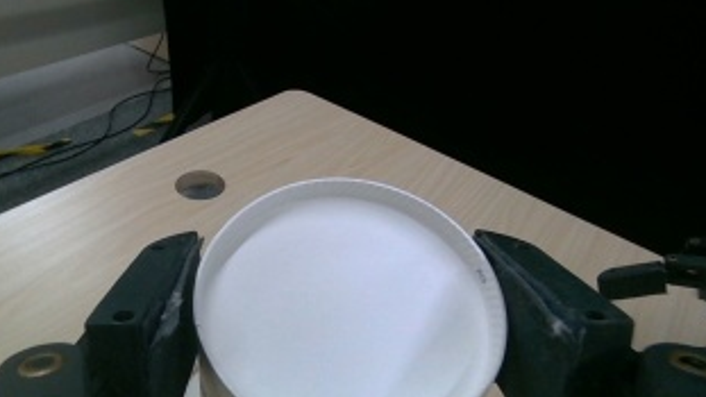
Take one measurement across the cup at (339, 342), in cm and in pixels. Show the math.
True size ≈ 4.9 cm
Opposite edges: (200, 342), (505, 342)
Apparent size = 505 - 200 = 305 px
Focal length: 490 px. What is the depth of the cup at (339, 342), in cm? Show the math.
Distance = focal length × true size / apparent size = 490 × 4.9 / 305 = 7.9 cm
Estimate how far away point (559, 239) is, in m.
0.485
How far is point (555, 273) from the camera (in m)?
0.083
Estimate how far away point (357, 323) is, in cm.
8.4
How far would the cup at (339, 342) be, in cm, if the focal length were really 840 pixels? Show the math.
Distance = focal length × true size / apparent size = 840 × 4.9 / 305 = 13.5 cm
